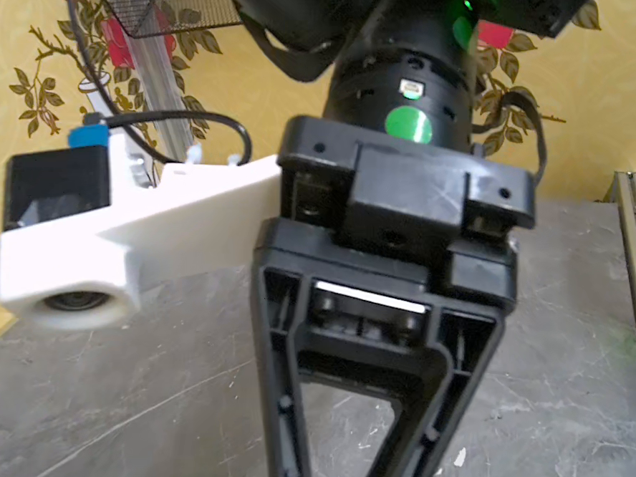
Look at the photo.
Seen from the camera, the surface at (151, 379) lies at a depth of 49.8 cm.
Going straight from the surface at (537, 447) to the surface at (151, 379) covers 36.9 cm.
The range from the camera to the surface at (589, 109) is 63.7 cm.
The estimated depth of the surface at (170, 423) from the camera is 44.8 cm.
Measured from the camera, the surface at (537, 447) is 36.6 cm away.
